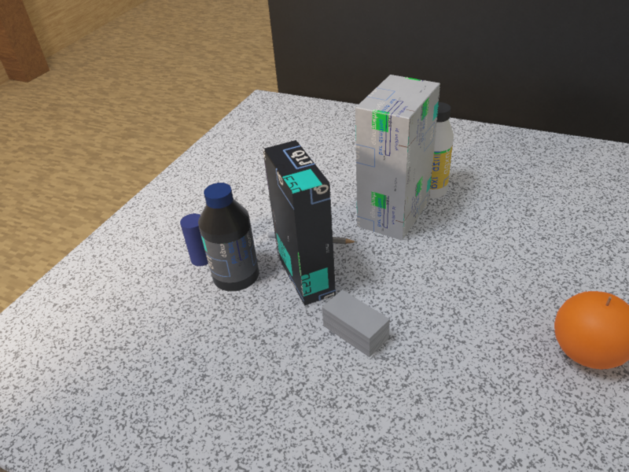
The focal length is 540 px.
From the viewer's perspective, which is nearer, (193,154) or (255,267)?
(255,267)

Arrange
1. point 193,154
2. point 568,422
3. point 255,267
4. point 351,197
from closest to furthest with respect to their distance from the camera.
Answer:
1. point 568,422
2. point 255,267
3. point 351,197
4. point 193,154

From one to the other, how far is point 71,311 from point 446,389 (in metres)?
0.429

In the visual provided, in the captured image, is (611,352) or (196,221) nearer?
(611,352)

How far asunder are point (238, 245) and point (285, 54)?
63.4 cm

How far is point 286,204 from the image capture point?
54.4 centimetres

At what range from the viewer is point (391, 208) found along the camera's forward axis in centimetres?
66.2

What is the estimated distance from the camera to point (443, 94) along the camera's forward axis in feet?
3.322

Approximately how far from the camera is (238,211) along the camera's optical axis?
1.926 feet

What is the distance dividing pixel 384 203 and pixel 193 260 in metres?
0.247

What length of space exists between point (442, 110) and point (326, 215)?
24.5cm

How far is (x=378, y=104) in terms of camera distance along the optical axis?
60.2 cm

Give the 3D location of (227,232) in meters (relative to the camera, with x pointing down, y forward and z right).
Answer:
(-0.004, 0.579, -0.094)

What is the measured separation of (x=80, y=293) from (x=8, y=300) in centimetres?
107.7

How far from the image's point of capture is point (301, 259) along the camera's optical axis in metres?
0.564

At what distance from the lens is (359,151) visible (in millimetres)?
634

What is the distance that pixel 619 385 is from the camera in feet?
1.668

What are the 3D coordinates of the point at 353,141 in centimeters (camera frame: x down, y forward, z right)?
(-15.5, 88.1, 6.4)

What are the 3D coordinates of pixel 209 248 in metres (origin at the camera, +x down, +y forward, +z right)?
(0.014, 0.599, -0.117)

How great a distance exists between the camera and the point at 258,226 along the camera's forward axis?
72.7 centimetres

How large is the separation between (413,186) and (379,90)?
12.2 cm

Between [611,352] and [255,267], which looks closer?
[611,352]

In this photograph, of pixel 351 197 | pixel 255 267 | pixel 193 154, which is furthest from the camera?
pixel 193 154
